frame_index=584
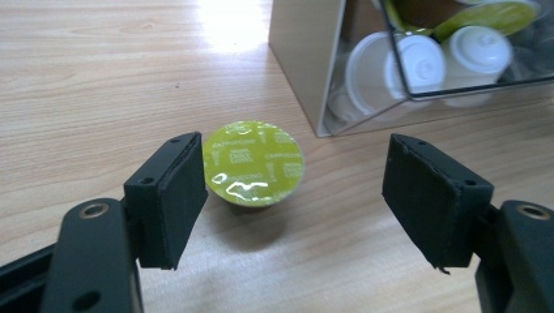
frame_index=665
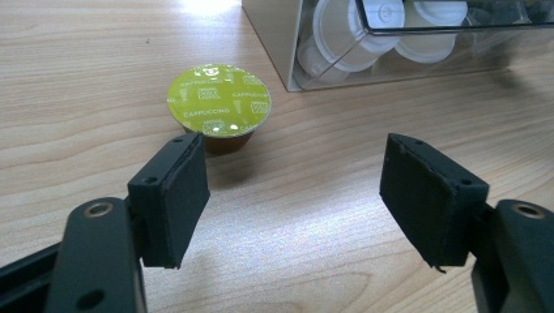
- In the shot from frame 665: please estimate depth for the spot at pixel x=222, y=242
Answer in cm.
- approx. 14 cm
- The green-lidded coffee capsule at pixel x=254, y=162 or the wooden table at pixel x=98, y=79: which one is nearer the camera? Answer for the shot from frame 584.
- the green-lidded coffee capsule
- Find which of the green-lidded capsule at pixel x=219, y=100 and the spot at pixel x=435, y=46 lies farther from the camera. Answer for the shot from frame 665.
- the spot at pixel x=435, y=46
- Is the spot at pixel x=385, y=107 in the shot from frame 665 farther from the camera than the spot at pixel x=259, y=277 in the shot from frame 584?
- yes
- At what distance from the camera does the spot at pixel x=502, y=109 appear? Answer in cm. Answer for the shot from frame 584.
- approx. 26 cm
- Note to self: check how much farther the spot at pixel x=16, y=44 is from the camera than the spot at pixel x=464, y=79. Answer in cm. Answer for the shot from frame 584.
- approx. 5 cm
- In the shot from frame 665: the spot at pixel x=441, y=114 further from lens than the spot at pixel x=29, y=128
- yes
